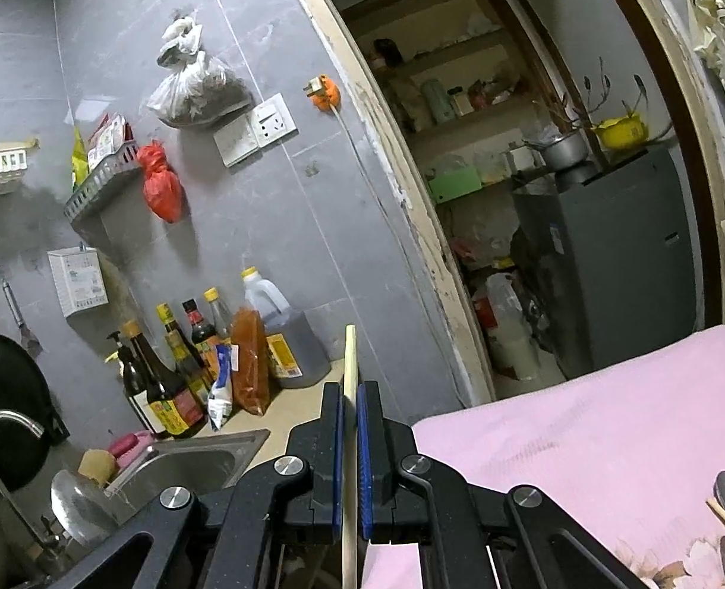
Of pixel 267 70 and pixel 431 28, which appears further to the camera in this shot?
pixel 431 28

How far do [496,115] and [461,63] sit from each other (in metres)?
0.34

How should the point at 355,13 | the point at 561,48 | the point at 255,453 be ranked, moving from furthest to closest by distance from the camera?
the point at 355,13, the point at 561,48, the point at 255,453

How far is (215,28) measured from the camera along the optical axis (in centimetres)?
59.5

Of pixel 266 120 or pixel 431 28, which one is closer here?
pixel 266 120

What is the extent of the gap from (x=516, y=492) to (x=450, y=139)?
78.21 inches

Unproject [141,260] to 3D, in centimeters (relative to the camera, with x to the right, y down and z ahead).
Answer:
(-56.6, -9.1, 81.5)

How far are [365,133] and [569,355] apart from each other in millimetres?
1228

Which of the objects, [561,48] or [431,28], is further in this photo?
[431,28]

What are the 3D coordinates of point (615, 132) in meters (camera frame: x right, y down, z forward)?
(0.842, -0.531, 0.903)

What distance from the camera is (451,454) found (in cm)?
36.5

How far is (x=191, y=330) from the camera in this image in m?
0.82

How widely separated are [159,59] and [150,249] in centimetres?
46.5

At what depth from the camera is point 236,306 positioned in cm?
78.8

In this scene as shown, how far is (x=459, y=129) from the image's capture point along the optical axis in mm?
1771

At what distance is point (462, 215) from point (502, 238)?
24.2 centimetres

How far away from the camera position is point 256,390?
65.5cm

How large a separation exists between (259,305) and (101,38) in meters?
0.93

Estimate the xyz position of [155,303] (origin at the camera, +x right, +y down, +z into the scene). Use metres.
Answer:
(-0.535, 0.022, 0.842)

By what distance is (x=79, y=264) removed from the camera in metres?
0.66

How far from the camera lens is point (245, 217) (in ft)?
2.36

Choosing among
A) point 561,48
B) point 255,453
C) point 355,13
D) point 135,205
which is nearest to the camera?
point 255,453

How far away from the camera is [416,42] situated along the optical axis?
65.01 inches
